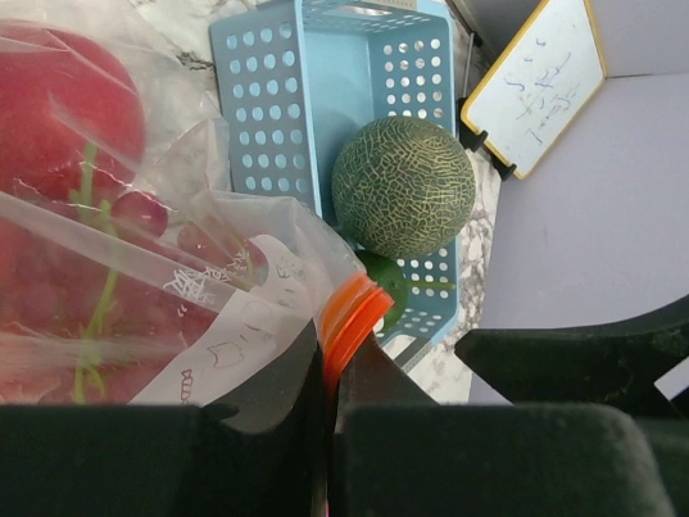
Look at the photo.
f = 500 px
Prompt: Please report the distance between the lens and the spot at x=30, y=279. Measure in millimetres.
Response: Its depth is about 231 millimetres.

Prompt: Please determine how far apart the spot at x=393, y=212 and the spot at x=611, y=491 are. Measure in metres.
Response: Just about 0.354 metres.

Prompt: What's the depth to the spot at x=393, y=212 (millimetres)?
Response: It's roughly 380 millimetres from the lens.

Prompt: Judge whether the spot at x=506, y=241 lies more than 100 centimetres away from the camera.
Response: no

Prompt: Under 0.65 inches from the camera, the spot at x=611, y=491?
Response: no

